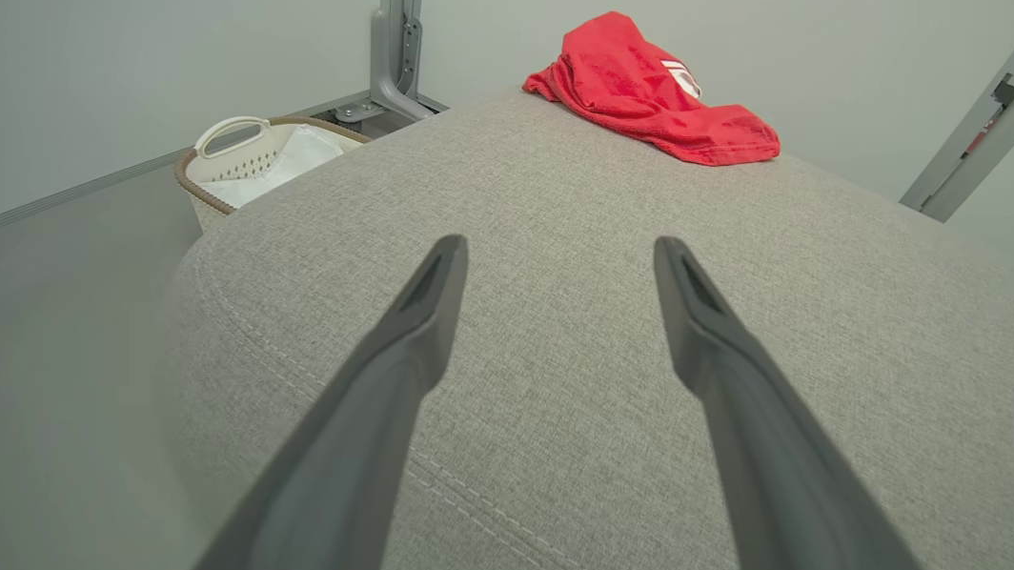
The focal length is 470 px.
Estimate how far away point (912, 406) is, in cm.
24.2
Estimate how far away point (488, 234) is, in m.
0.28
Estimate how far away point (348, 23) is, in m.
0.87
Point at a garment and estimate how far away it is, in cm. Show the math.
Pixel: (624, 85)
Endpoints: (562, 47), (779, 148)
Size in pixels = √((779 − 562)² + (148 − 47)²) = 239 px
Actual size ≈ 23.6 cm
Depth = focal length × actual size ÷ size in pixels = 470 × 23.6 ÷ 239 = 46.4 cm
